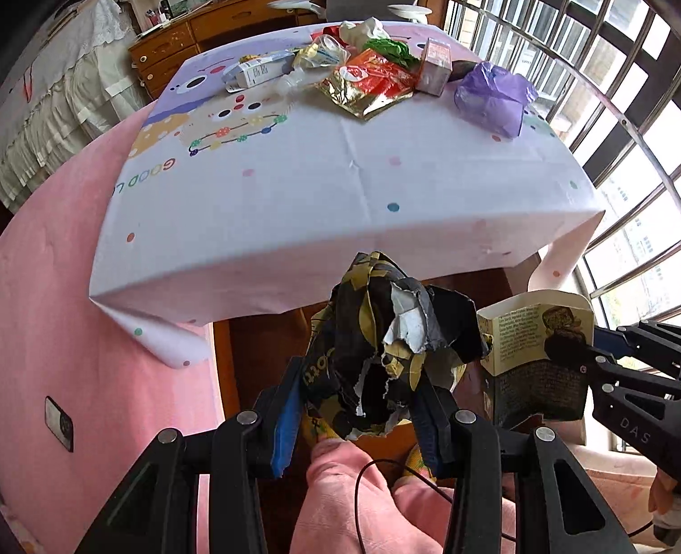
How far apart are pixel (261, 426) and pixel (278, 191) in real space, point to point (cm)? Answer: 21.6 centimeters.
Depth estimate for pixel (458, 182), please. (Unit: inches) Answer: 9.5 inches.
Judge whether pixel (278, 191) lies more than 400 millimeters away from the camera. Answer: Nope.
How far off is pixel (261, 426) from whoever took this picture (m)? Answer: 0.071 meters.
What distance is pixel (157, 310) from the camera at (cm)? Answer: 28.8 centimeters.
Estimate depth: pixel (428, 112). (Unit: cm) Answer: 28.7 centimeters.
